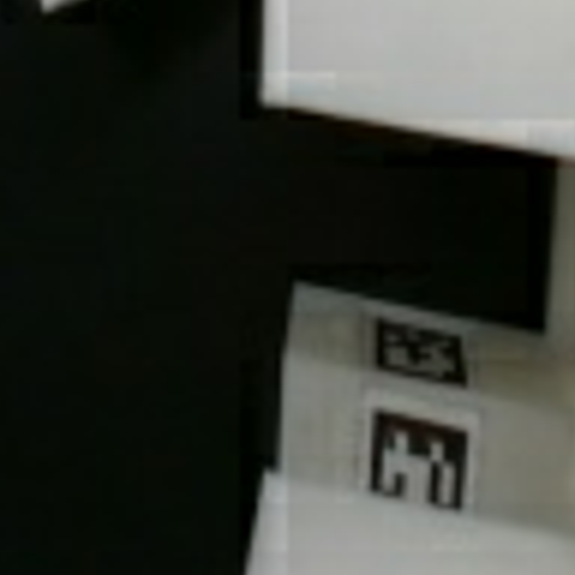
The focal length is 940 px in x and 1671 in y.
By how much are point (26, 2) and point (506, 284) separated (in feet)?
0.404

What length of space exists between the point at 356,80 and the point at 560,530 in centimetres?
10.5

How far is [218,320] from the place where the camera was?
0.237 m

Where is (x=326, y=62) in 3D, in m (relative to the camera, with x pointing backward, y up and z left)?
(-0.126, 0.017, -0.005)

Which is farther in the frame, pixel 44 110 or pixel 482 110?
pixel 44 110

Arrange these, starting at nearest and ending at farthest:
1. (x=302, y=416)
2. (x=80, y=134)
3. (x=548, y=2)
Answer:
(x=548, y=2) < (x=302, y=416) < (x=80, y=134)

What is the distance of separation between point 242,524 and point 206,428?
17 millimetres

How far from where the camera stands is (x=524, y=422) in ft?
0.673

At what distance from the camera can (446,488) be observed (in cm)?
20.8

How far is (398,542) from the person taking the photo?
0.153 metres

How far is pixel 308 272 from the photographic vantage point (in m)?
0.233

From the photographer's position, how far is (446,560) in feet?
0.498

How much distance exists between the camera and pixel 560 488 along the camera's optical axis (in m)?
0.206

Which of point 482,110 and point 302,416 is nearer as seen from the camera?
point 482,110

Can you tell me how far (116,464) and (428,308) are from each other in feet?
0.269

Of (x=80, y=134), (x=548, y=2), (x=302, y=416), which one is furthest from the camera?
(x=80, y=134)

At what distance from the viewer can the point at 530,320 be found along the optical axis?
231 mm

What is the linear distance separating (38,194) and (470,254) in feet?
0.351

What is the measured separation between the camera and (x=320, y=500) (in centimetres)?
15.7

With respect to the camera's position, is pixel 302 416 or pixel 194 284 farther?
pixel 194 284

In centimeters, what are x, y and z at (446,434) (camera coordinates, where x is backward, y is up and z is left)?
(-20.6, -1.8, -3.4)

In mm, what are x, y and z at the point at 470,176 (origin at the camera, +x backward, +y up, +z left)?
(-227, 15, -44)

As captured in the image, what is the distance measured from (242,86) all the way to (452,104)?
109 mm
